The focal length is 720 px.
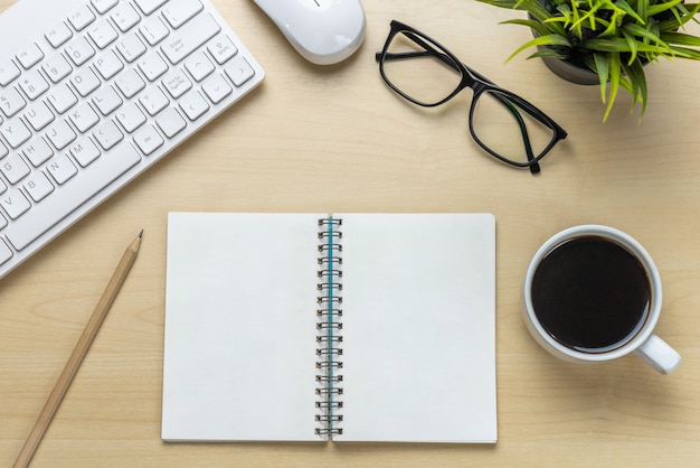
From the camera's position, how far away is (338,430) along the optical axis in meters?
0.68

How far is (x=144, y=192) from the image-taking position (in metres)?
0.70

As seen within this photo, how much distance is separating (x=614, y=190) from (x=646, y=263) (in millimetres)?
94

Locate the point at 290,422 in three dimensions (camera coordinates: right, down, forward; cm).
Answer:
(-6, 18, 68)

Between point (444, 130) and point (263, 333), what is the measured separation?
263mm

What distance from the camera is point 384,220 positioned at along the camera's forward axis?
0.69 meters

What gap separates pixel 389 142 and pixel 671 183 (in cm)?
27

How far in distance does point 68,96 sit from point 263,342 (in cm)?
29

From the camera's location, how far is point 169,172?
70 cm

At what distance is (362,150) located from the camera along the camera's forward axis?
0.70 metres

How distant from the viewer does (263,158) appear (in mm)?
700

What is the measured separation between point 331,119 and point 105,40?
223 mm

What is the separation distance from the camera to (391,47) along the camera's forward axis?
711mm

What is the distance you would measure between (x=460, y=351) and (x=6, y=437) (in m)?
0.44

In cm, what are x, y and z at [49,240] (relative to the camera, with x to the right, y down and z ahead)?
(-28, 1, 67)

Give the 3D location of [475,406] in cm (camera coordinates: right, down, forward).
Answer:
(12, 16, 68)

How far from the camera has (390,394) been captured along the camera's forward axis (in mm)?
685

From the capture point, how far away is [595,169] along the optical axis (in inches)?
27.5
